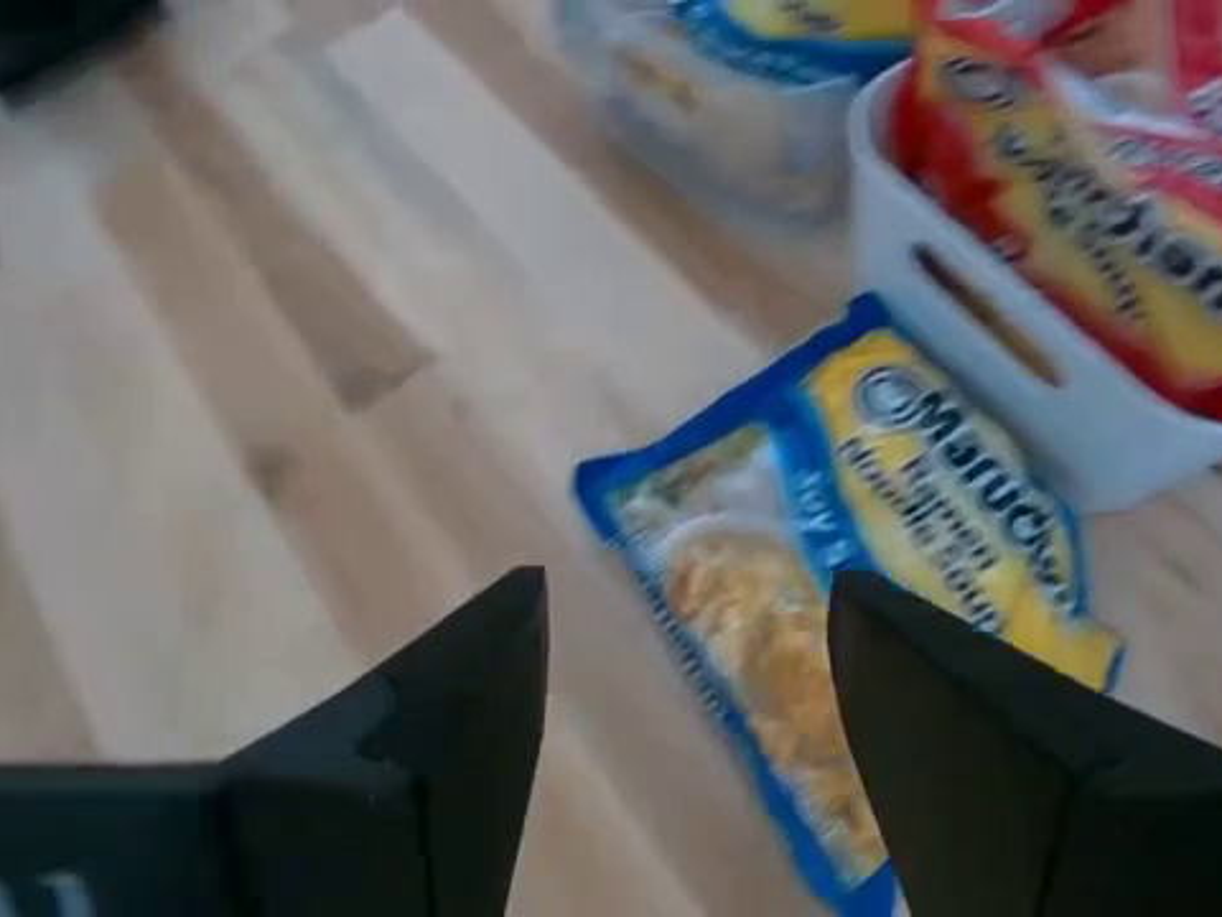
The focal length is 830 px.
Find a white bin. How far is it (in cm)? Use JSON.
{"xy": [1111, 444], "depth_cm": 21.9}
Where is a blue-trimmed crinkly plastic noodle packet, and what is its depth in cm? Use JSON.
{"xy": [841, 469], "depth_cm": 24.7}
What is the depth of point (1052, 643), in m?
0.220
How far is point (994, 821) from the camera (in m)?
0.068
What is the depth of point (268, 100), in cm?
38.9
